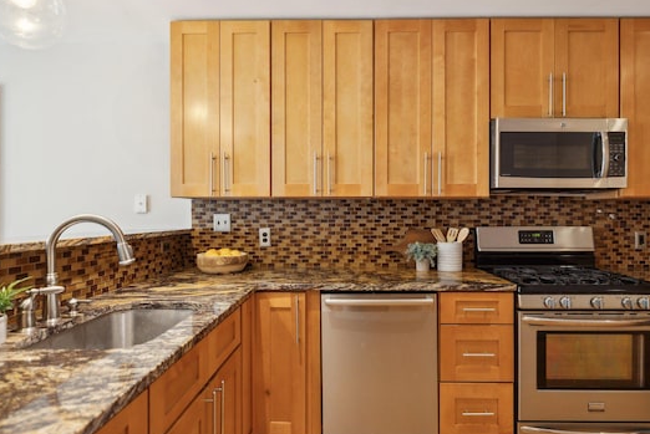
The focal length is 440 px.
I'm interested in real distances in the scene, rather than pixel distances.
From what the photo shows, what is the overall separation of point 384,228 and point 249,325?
1039 millimetres

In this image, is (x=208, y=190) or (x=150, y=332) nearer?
(x=150, y=332)

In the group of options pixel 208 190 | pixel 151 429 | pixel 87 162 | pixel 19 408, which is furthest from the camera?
pixel 87 162

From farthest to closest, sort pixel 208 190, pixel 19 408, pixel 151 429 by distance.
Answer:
pixel 208 190
pixel 151 429
pixel 19 408

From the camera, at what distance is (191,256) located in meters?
2.76

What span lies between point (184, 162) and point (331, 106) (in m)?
0.86

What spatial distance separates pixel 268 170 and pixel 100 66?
1399 millimetres

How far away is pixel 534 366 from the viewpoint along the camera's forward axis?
2.01 metres

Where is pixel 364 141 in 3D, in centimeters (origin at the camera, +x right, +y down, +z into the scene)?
(21, -41, 235)

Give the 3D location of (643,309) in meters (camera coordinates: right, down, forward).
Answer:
(1.45, 0.42, 1.96)

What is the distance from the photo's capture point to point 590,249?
2.56 meters

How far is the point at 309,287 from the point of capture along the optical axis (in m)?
2.10

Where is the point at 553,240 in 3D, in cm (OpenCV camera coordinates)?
(136, 14, 257)

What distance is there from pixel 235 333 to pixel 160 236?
83 centimetres

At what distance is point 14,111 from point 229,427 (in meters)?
2.50

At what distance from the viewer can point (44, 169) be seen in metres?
2.88

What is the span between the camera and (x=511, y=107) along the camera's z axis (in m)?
2.30

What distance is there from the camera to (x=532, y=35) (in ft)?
7.53

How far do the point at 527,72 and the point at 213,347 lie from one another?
2057mm

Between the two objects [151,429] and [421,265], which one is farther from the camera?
[421,265]

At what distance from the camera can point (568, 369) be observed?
2.00 metres

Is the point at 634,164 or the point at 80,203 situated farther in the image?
the point at 80,203

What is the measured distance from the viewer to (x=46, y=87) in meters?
2.86
